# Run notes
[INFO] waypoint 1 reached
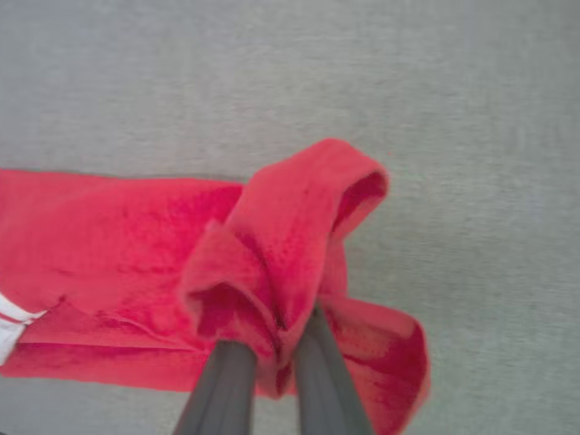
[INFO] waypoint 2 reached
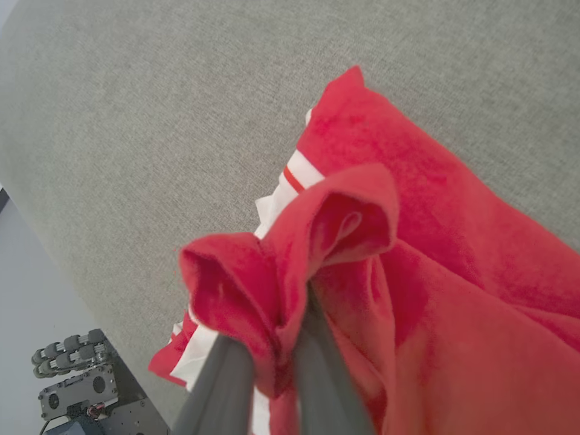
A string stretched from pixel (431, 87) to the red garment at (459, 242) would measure 7.9 cm.
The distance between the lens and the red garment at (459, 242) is 11.8 cm.
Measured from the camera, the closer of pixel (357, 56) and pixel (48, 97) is pixel (357, 56).
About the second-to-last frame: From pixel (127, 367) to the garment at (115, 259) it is 6.6 cm.
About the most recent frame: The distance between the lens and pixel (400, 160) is 11.8 cm.
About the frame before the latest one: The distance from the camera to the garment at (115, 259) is 16.8 cm.
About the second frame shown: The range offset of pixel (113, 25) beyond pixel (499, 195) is 10.2 cm.
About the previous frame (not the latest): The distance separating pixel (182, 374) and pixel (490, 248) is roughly 18.3 cm.
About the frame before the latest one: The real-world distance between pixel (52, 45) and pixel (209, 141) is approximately 16.2 cm.
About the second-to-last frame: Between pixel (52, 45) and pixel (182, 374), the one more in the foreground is pixel (182, 374).
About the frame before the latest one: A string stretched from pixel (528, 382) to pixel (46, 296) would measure 26.6 cm.
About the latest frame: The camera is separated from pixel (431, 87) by 14.9 cm.
